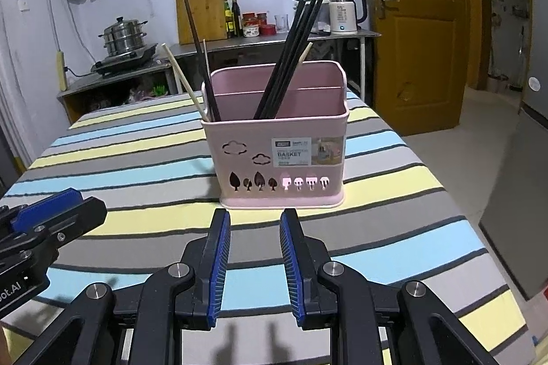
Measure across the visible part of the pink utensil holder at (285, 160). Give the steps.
Real size ~ 13.7 cm
Edge pixels: (207, 139), (345, 133)
Size in pixels = sqrt((345 - 207)**2 + (139 - 133)**2) = 138 px
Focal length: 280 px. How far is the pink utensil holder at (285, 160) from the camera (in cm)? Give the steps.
Distance = focal length * real size / size in pixels = 280 * 13.7 / 138 = 27.8 cm
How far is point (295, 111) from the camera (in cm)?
29.3
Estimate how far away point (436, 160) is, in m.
1.42
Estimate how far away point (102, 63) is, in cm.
131.0
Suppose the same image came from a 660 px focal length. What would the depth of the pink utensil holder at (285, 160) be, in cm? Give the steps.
Distance = focal length * real size / size in pixels = 660 * 13.7 / 138 = 65.5 cm
